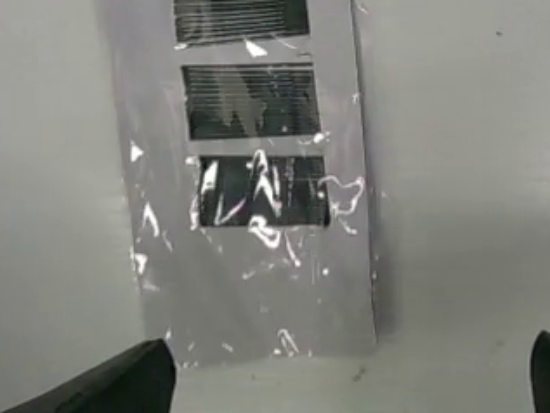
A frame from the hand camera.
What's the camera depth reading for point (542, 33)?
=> 0.203 metres
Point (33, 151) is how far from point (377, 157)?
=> 0.123 metres
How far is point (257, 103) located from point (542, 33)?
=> 0.092 metres
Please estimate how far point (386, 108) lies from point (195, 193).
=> 0.070 metres
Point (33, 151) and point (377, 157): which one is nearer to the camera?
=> Point (377, 157)
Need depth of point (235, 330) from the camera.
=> 0.234 metres
